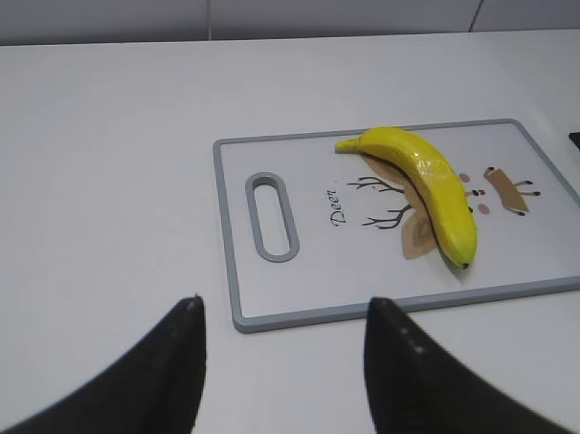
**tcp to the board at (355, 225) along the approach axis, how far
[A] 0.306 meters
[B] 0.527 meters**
[A]

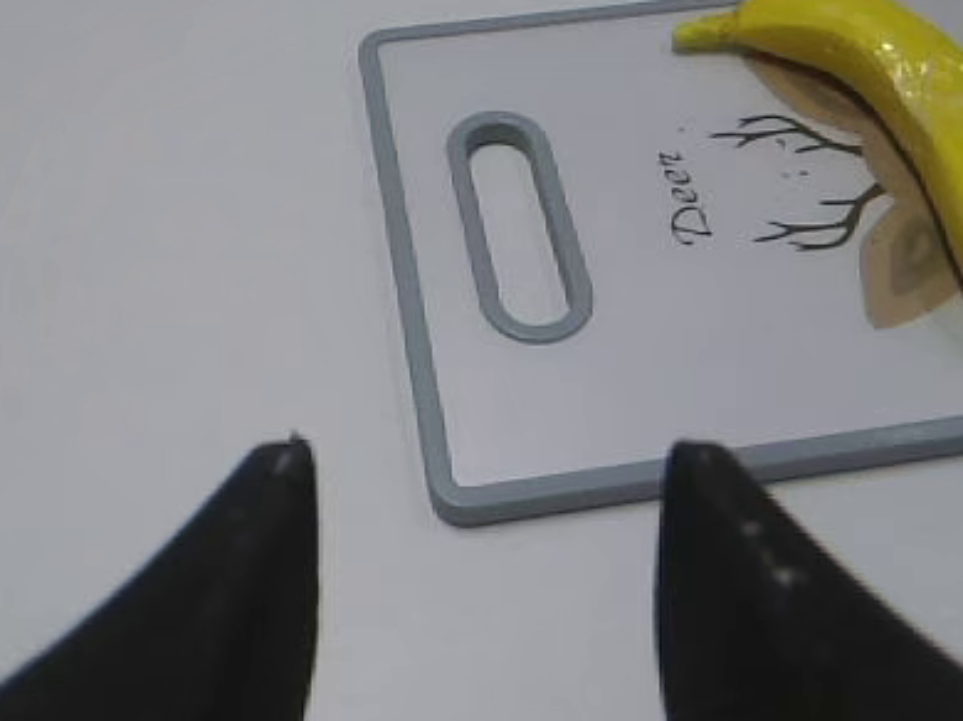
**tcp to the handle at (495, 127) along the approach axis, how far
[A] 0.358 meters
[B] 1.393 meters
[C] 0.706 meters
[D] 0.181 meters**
[A]

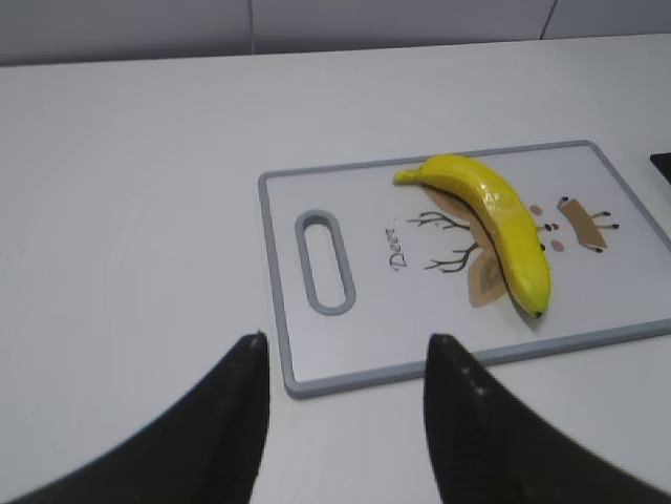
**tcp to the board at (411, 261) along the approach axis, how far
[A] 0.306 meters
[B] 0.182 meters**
[A]

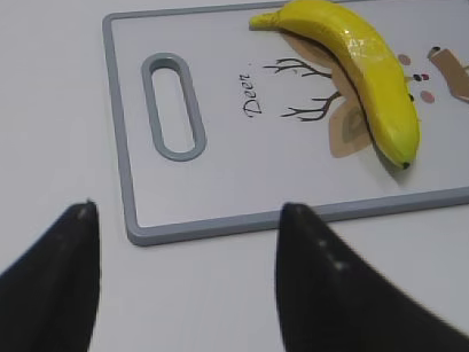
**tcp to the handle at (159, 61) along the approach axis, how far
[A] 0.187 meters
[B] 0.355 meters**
[B]

